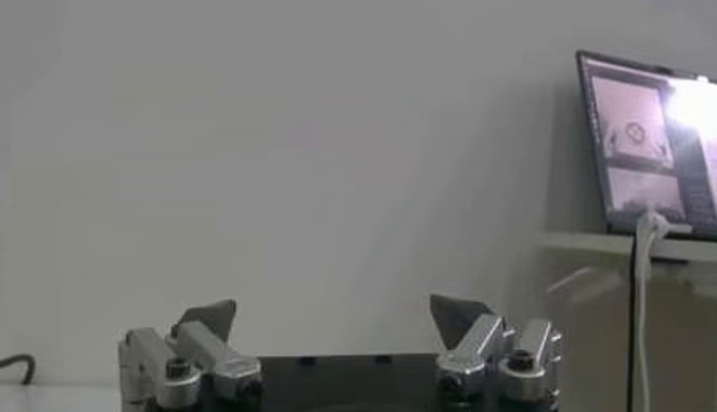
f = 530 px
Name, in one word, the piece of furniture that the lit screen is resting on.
Shelf
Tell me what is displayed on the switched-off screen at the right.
The screen is actually on.
How far from the camera would you say the spot at [372, 206] is in millimetres?
694 mm.
Where along the depth axis is the laptop at [698, 149], counting from the camera in millimetres?
About 789 mm.
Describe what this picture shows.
A two-fingered metal gripper faces a plain grey wall, with a lit screen and hanging cables off to the right.
